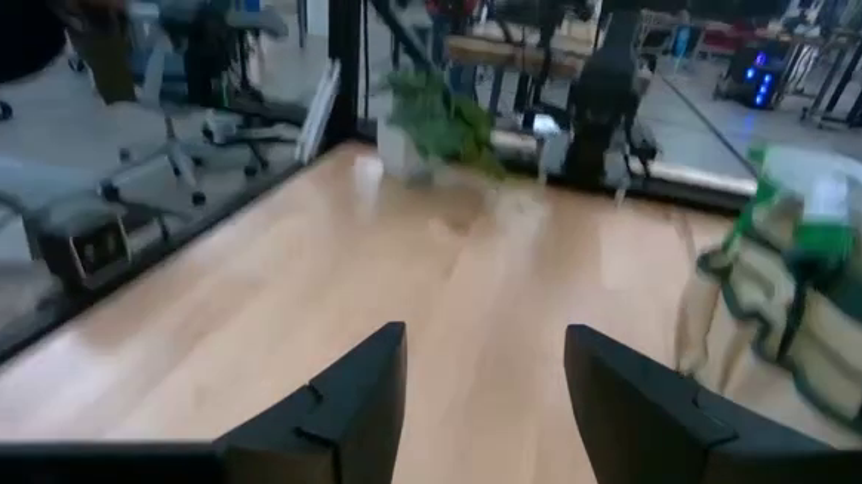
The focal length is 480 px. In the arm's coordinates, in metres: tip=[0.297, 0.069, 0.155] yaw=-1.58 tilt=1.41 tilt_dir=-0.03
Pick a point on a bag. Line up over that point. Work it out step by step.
Bag: pixel (812, 317)
Spot straight below the gripper: below the picture
Error right in the picture ≈ 0.176 m
Error up in the picture ≈ 0.106 m
Picture right, in the arm's axes = (cos(yaw), sin(yaw)) = (cos(-1.58), sin(-1.58)) = (-0.009, -1.000)
Picture up, in the arm's axes = (-sin(yaw), cos(yaw)) = (1.000, -0.009)
Move = error right × picture right + error up × picture up = 0.176 × (-0.009, -1.000) + 0.106 × (1.000, -0.009) = (0.104, -0.177) m
New position = tip + move = (0.297, 0.069) + (0.104, -0.177) = (0.401, -0.108) m
Length of the move = √(0.104² + (-0.177)²) = 0.205 m
Lined up already (within 0.02 m)? 0.205 ≥ 0.02, so no
